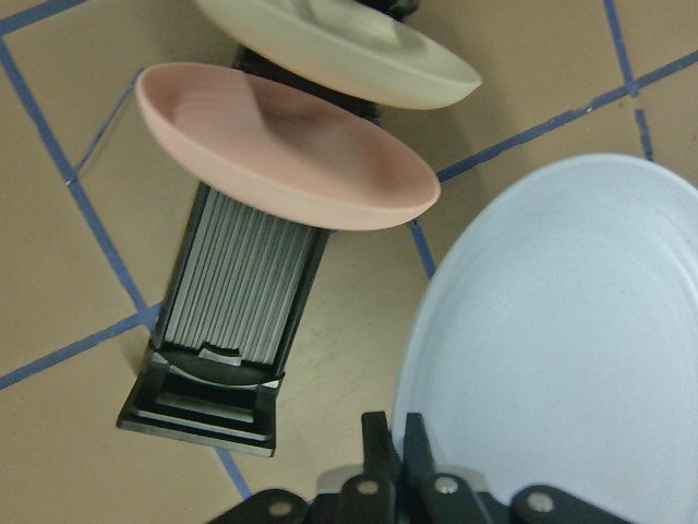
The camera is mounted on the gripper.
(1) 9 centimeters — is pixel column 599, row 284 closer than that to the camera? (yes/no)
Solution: No
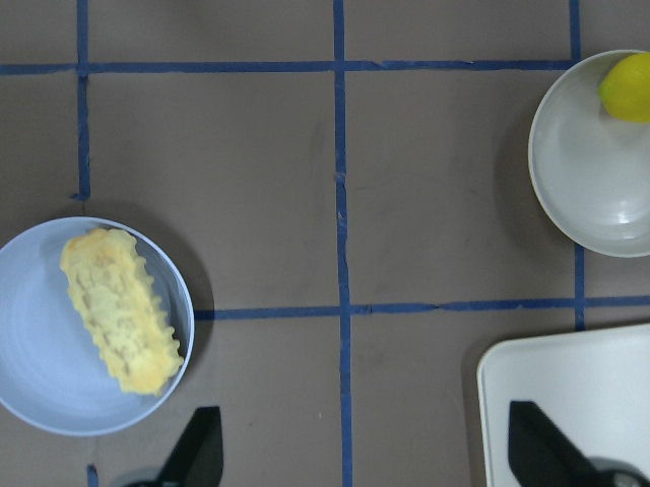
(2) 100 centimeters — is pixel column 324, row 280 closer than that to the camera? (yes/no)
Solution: Yes
